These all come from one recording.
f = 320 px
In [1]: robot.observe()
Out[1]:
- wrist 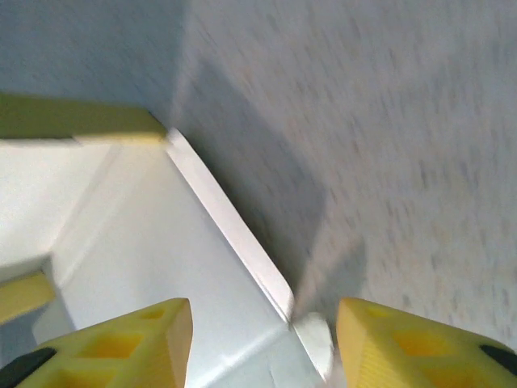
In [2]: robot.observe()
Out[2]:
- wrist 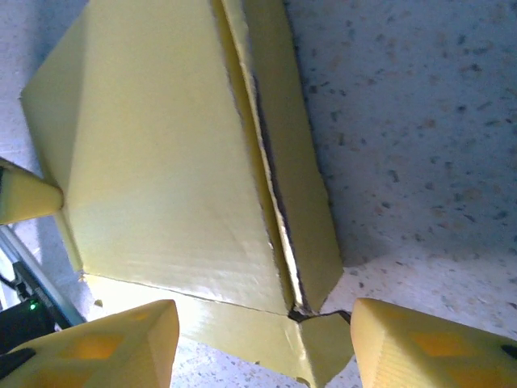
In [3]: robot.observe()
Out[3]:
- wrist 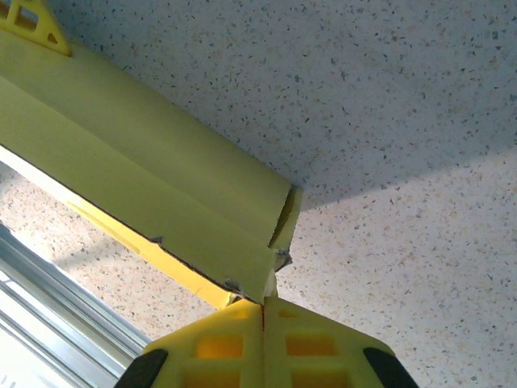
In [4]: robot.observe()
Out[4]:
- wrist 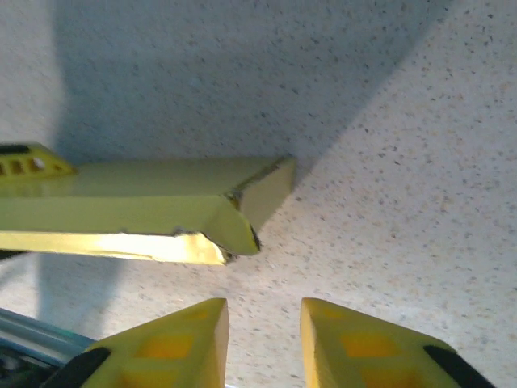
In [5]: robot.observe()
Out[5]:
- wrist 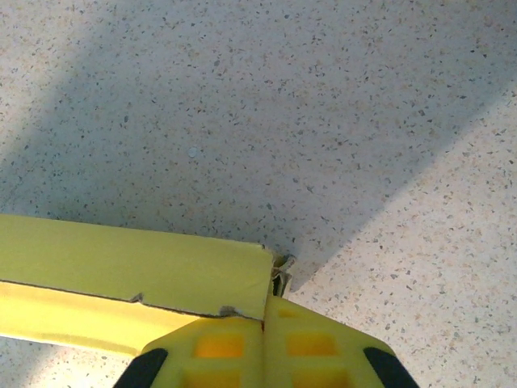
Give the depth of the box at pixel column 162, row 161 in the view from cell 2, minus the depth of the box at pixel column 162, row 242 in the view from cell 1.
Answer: -7.4 centimetres
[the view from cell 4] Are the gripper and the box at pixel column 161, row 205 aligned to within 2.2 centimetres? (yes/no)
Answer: no
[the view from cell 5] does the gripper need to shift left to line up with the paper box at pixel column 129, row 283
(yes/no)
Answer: yes
